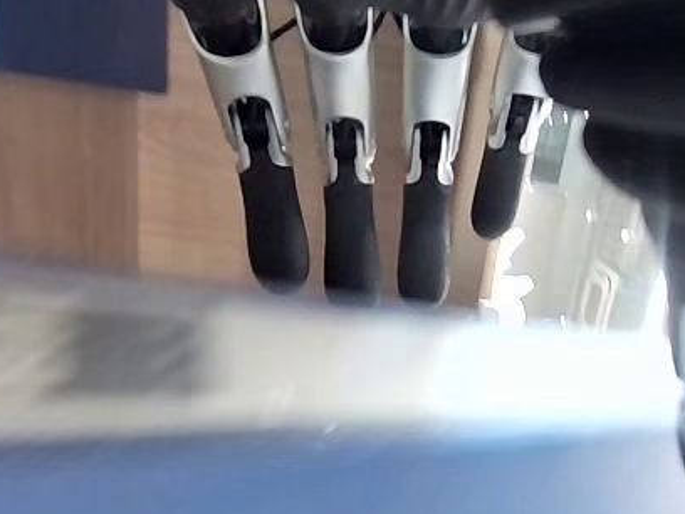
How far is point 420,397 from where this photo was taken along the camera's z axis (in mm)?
126

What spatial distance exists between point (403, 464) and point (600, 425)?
0.209 feet

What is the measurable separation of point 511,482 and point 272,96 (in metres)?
0.12

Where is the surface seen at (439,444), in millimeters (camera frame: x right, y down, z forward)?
(24, 46, 127)

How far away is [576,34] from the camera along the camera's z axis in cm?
6.1

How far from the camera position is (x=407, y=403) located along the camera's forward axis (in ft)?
0.41

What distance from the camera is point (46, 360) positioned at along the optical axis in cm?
9.6

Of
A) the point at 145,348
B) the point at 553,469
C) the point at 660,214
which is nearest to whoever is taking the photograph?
the point at 660,214

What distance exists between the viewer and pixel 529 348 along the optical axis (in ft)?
0.46

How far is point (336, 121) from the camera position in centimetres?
15.1

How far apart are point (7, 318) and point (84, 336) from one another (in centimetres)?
1.2

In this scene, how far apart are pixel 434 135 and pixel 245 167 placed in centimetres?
5.9

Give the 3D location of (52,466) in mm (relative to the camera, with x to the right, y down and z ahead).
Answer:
(-52, 37, 96)

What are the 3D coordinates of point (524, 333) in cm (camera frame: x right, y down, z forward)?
(4.9, 2.1, 14.0)

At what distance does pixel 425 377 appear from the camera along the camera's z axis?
0.13m

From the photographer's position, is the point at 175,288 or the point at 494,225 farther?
the point at 494,225

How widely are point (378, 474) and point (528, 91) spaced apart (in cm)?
10.8

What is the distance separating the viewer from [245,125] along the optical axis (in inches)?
5.54

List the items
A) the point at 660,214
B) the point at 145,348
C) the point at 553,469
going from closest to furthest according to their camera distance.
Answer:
the point at 660,214 < the point at 145,348 < the point at 553,469

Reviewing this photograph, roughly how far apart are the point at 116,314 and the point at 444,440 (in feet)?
0.26

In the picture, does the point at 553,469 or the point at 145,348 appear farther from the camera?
the point at 553,469

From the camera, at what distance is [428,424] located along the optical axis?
12.6 cm
